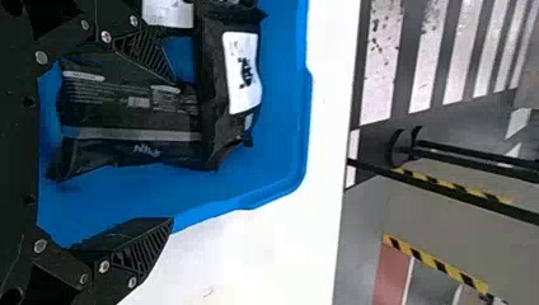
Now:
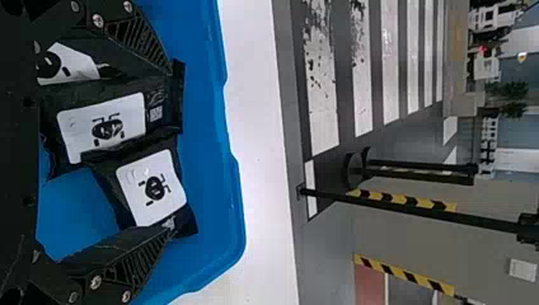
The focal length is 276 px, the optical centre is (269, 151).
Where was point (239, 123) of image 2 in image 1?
[311, 48]
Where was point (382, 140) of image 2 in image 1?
[436, 121]
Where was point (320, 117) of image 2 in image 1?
[376, 85]
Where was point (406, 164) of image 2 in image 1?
[460, 150]
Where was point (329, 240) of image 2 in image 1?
[361, 214]
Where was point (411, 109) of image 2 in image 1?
[477, 93]
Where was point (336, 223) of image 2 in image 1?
[371, 198]
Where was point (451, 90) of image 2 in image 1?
[531, 78]
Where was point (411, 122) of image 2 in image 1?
[474, 107]
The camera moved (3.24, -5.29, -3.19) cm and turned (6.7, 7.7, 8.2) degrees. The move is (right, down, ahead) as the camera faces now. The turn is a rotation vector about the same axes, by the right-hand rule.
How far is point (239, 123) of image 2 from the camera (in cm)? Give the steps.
In image 1: (311, 48)
Lens distortion: small
Without the rotation = (311, 48) rotated by (-6.7, -7.7, -8.2) degrees = (261, 82)
Disparity in y = 82 − 123 = -41 px
Pixels from centre = 82 − 151 = -69 px
Depth = (focal length × move down − pixels from centre × move ahead) / disparity = (276 × (-5.29) − (-69) × (-3.19)) / (-41) = (-1460.04 − 220.11) / (-41) = -1680.15 / (-41) = 41.0 cm
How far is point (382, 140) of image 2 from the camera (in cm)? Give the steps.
In image 1: (436, 121)
Lens distortion: small
Without the rotation = (436, 121) rotated by (-6.7, -7.7, -8.2) degrees = (384, 135)
Disparity in y = 135 − 140 = -5 px, too small to triangulate
Depth ≈ 299.3 cm
